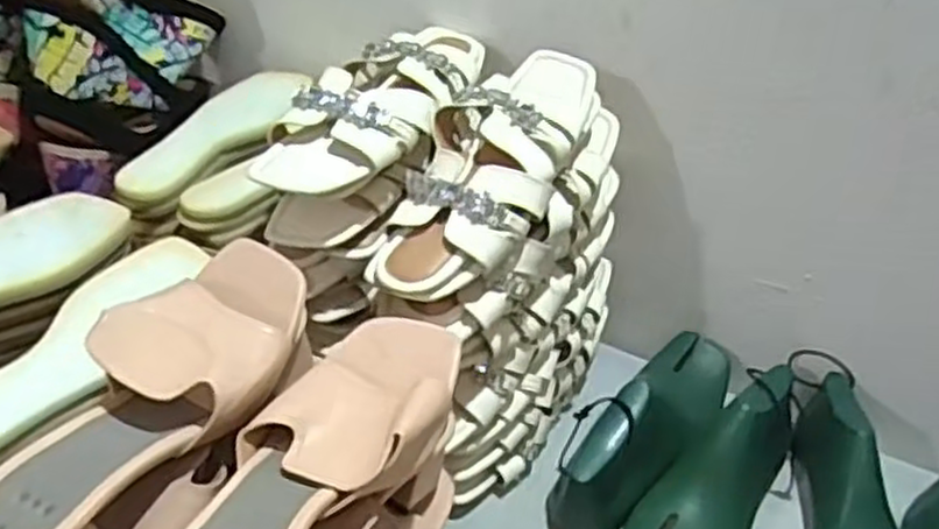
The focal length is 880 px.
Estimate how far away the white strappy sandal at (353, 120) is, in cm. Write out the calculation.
Opposite edges: (259, 182), (473, 38)
True size: about 20.6 cm
Size in pixels = sqrt((473 - 259)^2 + (182 - 38)^2) = 258 px
Depth = focal length * true size / size in pixels = 880 * 20.6 / 258 = 70.3 cm
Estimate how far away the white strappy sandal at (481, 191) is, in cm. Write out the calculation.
Opposite edges: (543, 50), (432, 302)
True size: about 20.4 cm
Size in pixels = sqrt((543 - 432)^2 + (302 - 50)^2) = 275 px
Depth = focal length * true size / size in pixels = 880 * 20.4 / 275 = 65.3 cm
